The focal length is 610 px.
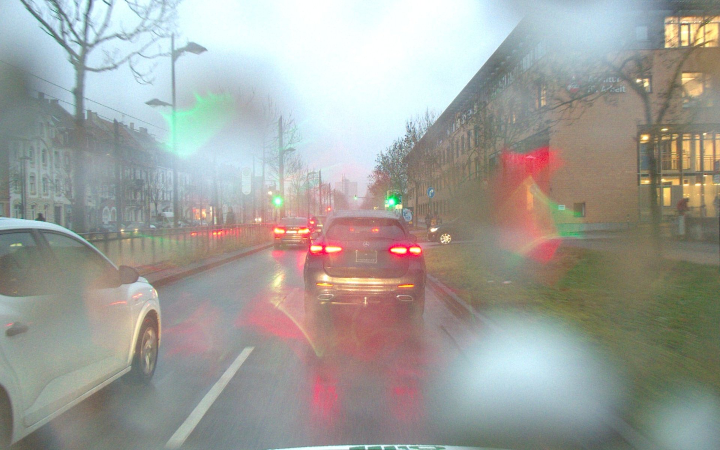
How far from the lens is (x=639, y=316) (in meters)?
7.85

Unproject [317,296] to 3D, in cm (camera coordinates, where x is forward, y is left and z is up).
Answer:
(832, 67, -98)

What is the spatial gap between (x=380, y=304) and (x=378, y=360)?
2.38ft

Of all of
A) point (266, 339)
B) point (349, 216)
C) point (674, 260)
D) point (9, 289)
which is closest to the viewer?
point (9, 289)

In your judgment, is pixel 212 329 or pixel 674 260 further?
pixel 674 260

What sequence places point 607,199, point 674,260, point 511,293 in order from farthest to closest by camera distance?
point 607,199 > point 674,260 > point 511,293

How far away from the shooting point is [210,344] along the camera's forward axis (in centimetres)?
699

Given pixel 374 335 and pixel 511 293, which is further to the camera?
pixel 511 293

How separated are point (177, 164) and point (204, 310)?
8.96 metres

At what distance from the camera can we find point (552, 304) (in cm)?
927

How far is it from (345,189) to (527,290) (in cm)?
435

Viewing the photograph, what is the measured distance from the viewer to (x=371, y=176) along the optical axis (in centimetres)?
839

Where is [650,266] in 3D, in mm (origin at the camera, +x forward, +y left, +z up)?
(12445, -5855, -879)

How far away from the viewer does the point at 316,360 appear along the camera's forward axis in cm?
811

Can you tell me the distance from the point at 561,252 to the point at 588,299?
10204mm

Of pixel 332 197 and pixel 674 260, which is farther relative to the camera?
pixel 674 260

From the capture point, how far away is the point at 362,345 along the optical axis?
324 inches

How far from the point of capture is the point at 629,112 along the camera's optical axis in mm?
38829

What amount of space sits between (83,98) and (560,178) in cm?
3208

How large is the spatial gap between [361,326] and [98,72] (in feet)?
27.7

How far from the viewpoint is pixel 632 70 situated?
14680mm

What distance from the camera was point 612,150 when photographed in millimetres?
38740

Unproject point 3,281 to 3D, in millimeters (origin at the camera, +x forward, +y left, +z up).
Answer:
(3279, 1961, -307)
